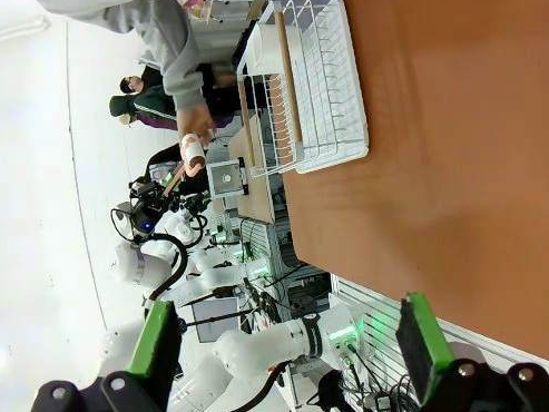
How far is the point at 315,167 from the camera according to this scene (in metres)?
1.002

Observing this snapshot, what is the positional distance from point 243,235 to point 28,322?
215.9cm

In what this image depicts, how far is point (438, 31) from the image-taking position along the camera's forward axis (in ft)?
1.607

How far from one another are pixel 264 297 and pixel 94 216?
70.42 inches

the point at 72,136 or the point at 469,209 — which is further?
the point at 72,136

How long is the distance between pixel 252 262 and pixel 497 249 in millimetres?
2129

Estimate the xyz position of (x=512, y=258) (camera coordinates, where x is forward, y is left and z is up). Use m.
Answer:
(0.427, -0.289, -0.064)

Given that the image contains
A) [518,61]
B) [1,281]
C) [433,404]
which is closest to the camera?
[433,404]

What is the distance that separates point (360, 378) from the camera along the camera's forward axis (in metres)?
1.139

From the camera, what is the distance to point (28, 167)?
3.134 metres

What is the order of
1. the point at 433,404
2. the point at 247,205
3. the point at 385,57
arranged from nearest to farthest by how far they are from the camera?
the point at 433,404 → the point at 385,57 → the point at 247,205

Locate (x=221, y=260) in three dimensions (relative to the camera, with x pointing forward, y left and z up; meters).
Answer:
(2.961, 0.398, -0.400)

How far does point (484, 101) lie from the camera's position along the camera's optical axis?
435 millimetres

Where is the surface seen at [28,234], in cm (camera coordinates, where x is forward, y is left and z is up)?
(311.4, 218.6, -24.7)

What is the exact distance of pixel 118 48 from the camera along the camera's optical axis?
336.0 cm

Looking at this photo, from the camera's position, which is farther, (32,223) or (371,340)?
(32,223)

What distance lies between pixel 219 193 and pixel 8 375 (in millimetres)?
2739

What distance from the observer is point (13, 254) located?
10.086ft

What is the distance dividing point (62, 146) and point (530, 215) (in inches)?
141.91

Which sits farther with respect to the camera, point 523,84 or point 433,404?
point 523,84

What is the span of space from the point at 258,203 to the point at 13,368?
112.68 inches

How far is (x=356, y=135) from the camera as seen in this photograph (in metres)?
0.788

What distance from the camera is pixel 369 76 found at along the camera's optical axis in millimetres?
702
